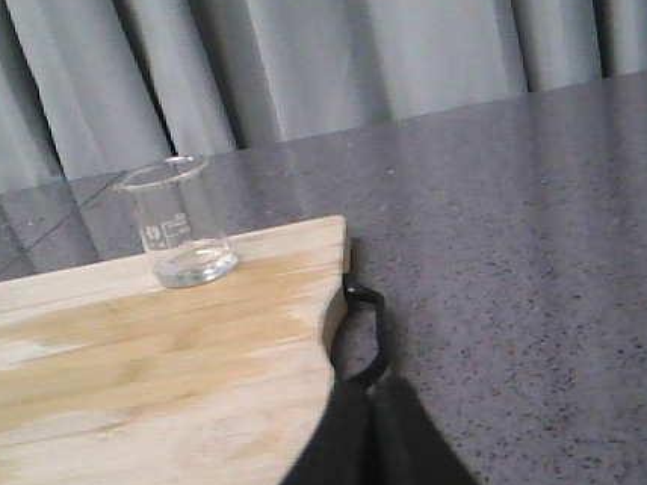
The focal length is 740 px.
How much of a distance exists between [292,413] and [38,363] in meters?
0.15

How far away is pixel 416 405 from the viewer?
0.10 m

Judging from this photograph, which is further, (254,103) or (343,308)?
(254,103)

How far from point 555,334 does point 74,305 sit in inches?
10.15

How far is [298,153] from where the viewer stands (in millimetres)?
695

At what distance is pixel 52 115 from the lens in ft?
2.56

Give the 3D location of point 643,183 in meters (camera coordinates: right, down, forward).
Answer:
(0.192, -0.035, 0.433)

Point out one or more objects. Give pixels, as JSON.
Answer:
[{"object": "beaker", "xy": [179, 224]}]

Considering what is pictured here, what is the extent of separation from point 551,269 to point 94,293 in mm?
250

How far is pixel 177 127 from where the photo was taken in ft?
2.54

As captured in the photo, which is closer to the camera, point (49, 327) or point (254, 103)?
point (49, 327)

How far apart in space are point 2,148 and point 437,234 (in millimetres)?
556

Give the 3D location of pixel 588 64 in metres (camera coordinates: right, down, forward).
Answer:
(0.255, -0.172, 0.697)

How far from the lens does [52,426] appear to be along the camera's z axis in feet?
0.99

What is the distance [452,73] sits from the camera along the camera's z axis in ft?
2.35

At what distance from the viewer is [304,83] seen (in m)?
0.73

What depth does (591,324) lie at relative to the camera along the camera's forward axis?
30.5 centimetres

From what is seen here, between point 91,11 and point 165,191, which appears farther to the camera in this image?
point 91,11
